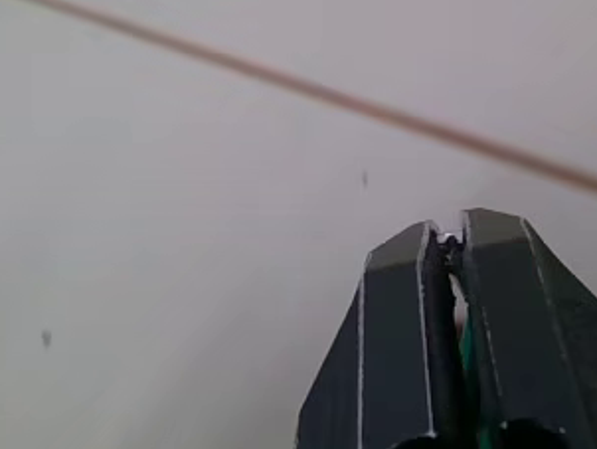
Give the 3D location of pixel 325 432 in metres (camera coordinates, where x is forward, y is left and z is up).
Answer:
(0.068, -0.003, -0.018)

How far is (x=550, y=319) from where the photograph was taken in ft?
0.225

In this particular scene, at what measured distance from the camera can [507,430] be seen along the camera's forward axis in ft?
0.200

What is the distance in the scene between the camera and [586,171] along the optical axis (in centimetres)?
13.8

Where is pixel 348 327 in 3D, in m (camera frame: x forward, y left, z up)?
(0.077, -0.005, -0.010)

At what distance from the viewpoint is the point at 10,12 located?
231 millimetres

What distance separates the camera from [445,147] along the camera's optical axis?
0.497ft

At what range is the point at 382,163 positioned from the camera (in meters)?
0.152

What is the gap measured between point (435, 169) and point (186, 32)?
0.083 m

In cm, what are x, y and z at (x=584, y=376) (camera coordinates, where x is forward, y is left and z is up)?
(6.4, -2.4, -1.3)

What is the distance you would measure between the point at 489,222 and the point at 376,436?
36 millimetres

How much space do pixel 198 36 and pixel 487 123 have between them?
80 mm

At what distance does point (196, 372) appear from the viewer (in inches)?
5.04

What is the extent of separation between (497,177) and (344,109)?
3.8 centimetres

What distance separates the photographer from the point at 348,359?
0.242 ft

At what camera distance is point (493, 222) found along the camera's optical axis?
0.297 feet
